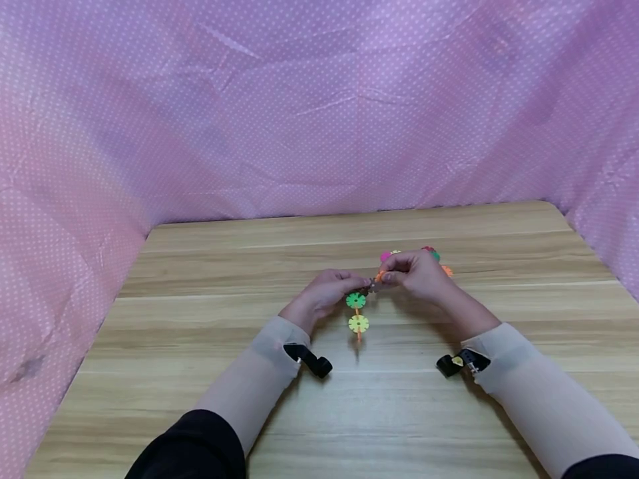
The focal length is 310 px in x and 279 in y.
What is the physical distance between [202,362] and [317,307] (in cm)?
24.2

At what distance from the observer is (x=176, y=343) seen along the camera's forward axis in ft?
1.872

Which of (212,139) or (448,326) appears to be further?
(212,139)

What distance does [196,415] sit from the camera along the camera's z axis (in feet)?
1.319

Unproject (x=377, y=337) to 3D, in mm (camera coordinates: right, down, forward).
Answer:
(103, 196, 563)

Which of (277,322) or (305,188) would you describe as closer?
(277,322)

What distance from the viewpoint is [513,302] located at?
0.582 m

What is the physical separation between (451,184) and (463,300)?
1.113 feet

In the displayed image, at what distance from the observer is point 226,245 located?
0.730 m

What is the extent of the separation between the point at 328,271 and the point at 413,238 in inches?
9.65

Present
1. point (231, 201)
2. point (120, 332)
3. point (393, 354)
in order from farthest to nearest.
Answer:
point (231, 201)
point (120, 332)
point (393, 354)

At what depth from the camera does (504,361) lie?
0.424 m

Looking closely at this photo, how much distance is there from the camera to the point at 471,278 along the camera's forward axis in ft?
2.053

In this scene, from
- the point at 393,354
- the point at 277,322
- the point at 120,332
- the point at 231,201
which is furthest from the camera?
the point at 231,201

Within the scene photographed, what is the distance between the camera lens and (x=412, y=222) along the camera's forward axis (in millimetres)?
752

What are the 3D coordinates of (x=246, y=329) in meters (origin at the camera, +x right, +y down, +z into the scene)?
(-0.140, 0.191, 0.580)

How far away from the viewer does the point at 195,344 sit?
566 mm

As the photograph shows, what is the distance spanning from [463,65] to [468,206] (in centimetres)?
37.3

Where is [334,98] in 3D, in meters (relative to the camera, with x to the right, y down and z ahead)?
(0.026, -0.285, 0.567)

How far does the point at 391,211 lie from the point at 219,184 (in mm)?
430

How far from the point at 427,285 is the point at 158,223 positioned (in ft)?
2.229

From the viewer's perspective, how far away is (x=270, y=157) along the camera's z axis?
2.207 ft
